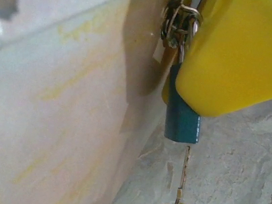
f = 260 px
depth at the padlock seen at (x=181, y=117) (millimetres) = 81
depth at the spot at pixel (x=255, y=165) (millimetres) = 265
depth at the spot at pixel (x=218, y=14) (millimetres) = 68
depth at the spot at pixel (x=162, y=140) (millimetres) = 230
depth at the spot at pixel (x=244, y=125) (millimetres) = 304
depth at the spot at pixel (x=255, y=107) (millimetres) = 342
